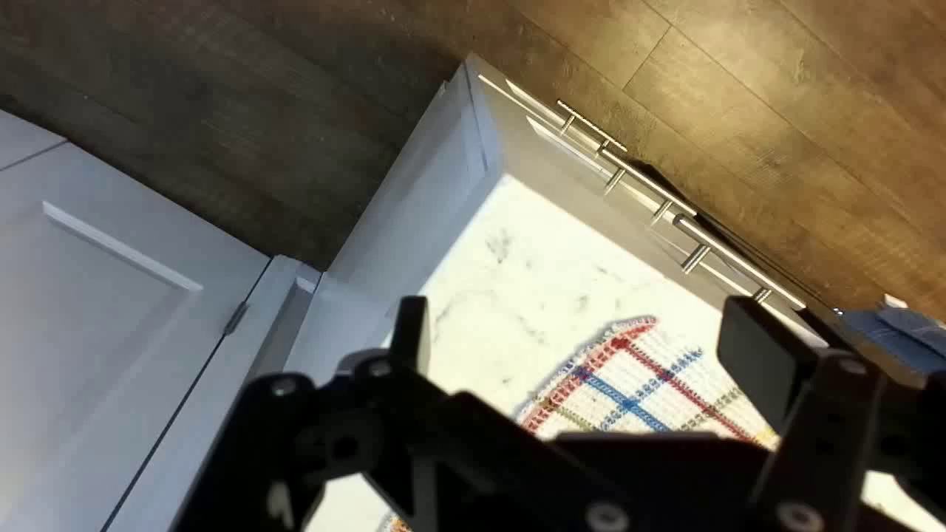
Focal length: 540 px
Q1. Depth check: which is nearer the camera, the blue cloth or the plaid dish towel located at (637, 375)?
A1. The plaid dish towel

